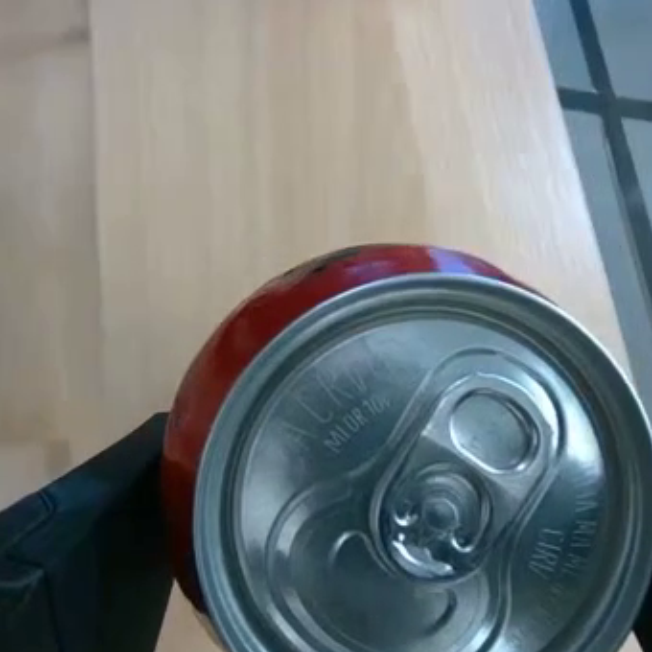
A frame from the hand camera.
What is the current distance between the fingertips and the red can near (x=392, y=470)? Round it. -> 0.03 m
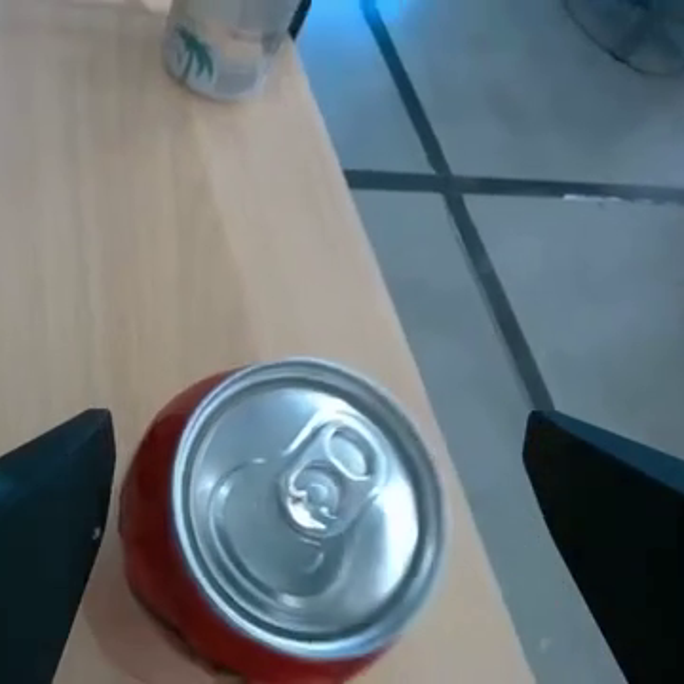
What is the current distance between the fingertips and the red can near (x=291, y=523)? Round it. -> 0.03 m
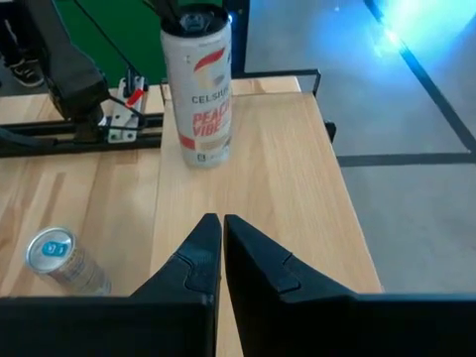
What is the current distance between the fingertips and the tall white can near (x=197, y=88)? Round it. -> 0.21 m
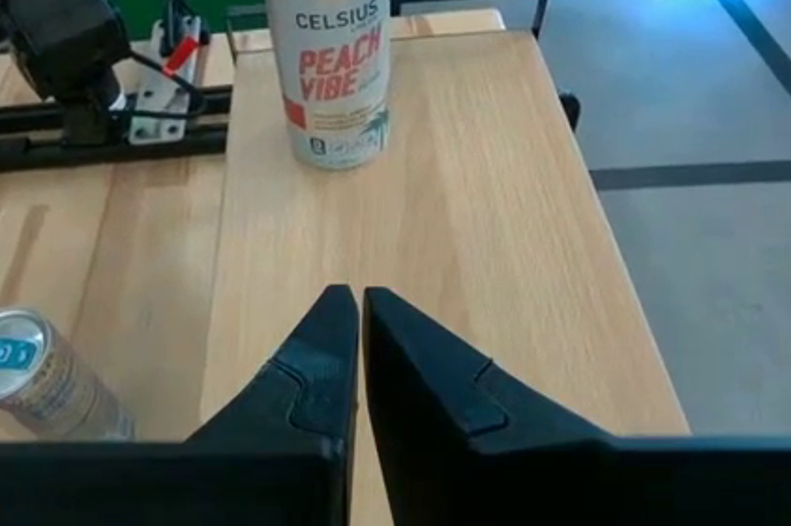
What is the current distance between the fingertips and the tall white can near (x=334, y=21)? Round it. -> 0.20 m
